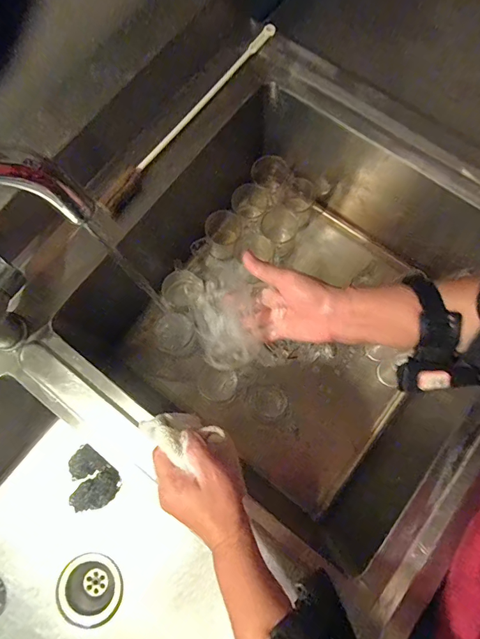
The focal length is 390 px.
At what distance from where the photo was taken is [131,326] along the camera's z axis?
2.493ft

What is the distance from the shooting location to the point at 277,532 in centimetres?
45.5

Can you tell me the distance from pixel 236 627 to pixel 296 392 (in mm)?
448

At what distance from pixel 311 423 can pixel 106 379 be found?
40.9cm

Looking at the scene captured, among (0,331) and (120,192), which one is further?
(120,192)

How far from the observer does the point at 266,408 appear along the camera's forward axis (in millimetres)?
733

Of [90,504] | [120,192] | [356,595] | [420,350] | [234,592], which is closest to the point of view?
[234,592]

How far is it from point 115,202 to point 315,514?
0.618 metres

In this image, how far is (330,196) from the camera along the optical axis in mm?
772

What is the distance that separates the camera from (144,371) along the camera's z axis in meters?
0.745

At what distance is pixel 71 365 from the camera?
0.509 m

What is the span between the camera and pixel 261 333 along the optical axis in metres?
0.473

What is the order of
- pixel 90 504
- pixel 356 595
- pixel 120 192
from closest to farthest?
pixel 356 595 → pixel 120 192 → pixel 90 504

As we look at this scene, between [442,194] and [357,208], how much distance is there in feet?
0.641

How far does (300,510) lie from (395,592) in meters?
0.258

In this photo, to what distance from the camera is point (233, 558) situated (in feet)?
1.159

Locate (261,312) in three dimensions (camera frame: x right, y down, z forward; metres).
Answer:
(0.026, -0.008, 0.469)

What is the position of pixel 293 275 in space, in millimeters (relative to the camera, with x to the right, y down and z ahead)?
(56, -47, 408)

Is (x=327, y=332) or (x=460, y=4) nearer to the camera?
(x=327, y=332)

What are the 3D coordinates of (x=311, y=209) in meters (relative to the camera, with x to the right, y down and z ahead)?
(0.152, -0.235, 0.826)

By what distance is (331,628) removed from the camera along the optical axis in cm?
35.1

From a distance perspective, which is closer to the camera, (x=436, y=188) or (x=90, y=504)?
(x=436, y=188)

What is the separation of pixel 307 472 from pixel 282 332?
1.245 feet
